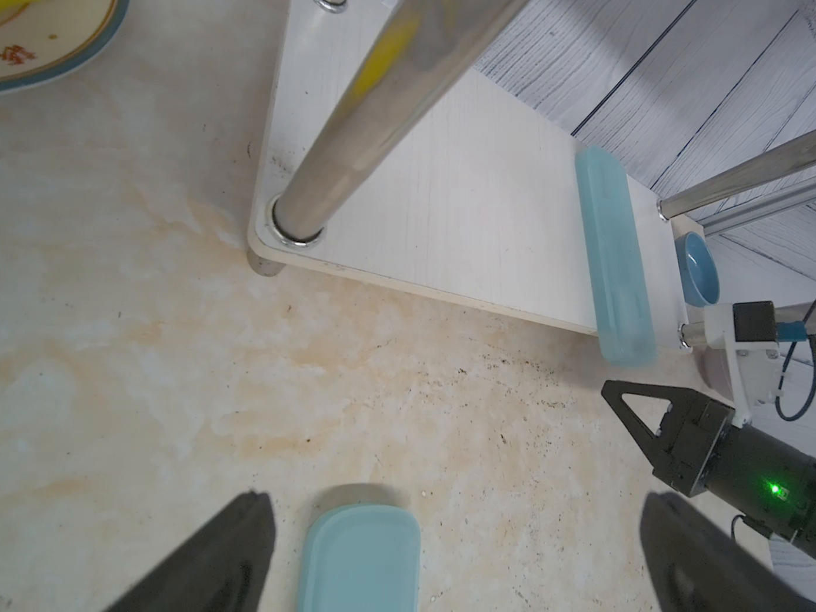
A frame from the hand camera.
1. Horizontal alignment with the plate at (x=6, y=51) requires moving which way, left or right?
left
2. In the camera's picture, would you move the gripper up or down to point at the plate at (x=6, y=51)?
up
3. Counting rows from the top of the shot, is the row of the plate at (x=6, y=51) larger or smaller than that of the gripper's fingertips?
smaller
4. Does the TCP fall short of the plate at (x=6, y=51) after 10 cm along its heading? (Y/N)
Y
